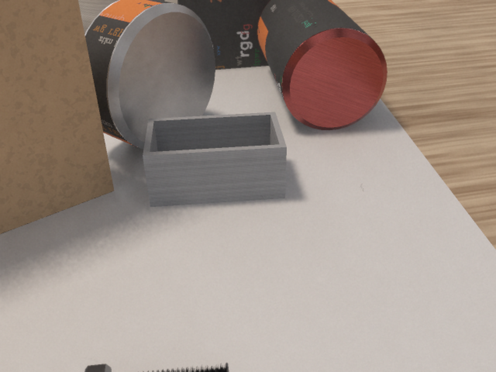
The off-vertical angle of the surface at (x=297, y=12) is 65 degrees.
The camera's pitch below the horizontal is 33 degrees.
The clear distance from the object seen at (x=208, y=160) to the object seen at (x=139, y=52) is 0.006 meters.
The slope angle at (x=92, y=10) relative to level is 90 degrees.
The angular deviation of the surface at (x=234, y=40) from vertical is 0 degrees.
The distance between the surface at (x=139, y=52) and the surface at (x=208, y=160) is 0.071 meters.
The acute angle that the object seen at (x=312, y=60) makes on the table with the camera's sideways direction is 83 degrees.
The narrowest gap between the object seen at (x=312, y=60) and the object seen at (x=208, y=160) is 0.031 meters.
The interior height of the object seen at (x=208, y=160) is 0.027 meters.
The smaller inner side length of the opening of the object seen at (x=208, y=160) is 0.035 meters.
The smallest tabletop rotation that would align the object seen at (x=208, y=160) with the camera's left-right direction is 5 degrees.
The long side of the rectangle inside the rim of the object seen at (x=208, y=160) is 0.064 meters.
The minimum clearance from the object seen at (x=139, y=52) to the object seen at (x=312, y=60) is 0.039 meters.
